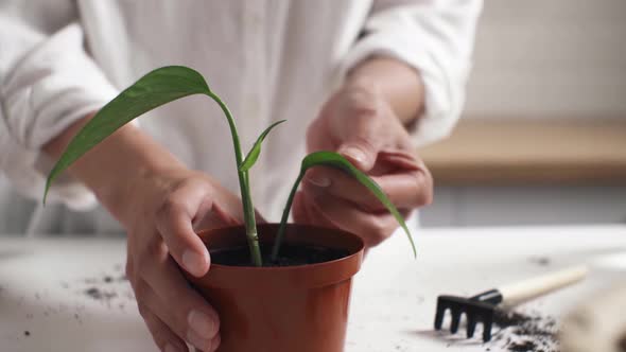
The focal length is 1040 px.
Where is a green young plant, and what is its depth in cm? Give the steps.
Position in the image: (196, 85)
Opposite edges: (104, 107), (410, 234)
Span in pixels = sqrt((410 - 104)^2 + (234 - 107)^2) = 331 px
Physical span: about 19.4 cm
Depth = focal length * physical span / span in pixels = 1040 * 19.4 / 331 = 61.0 cm
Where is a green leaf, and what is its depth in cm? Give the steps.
Position in the image: (131, 108)
Opposite edges: (44, 193), (192, 70)
Span in pixels = sqrt((192 - 44)^2 + (193 - 70)^2) = 192 px
Physical span: about 11.3 cm
Depth = focal length * physical span / span in pixels = 1040 * 11.3 / 192 = 61.2 cm
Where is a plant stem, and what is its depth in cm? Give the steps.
Position in the image: (242, 187)
Opposite edges: (210, 91), (259, 265)
Span in pixels = sqrt((259 - 210)^2 + (265 - 91)^2) = 181 px
Physical span: about 11.6 cm
Depth = focal length * physical span / span in pixels = 1040 * 11.6 / 181 = 66.7 cm
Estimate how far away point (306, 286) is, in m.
0.65
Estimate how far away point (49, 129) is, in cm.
91.7
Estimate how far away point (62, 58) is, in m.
0.96
